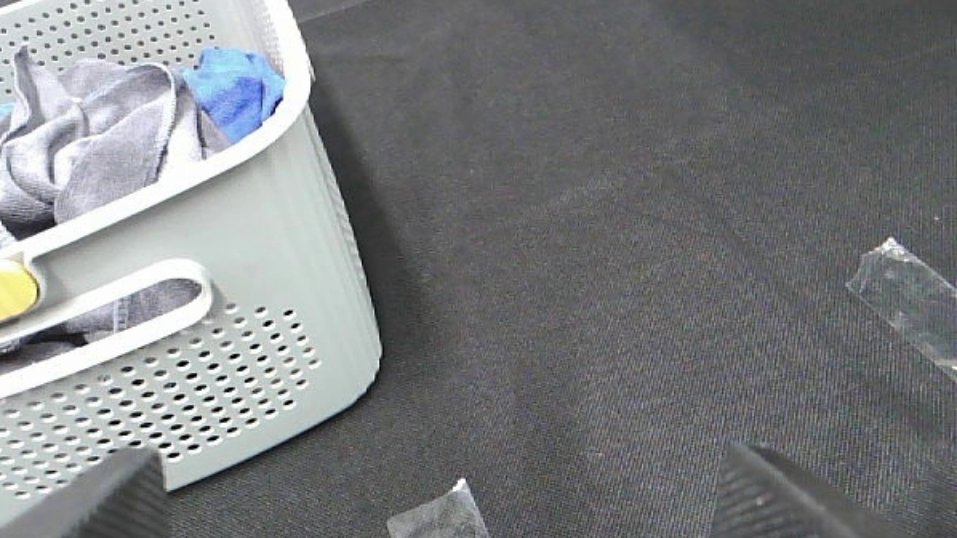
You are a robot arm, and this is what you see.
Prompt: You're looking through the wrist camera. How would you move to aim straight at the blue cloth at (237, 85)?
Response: 5.0in to the left, then 0.6in up.

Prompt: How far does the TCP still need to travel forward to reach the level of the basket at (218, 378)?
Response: About 9.1in.

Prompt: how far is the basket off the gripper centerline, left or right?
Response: 4.0in to the left.

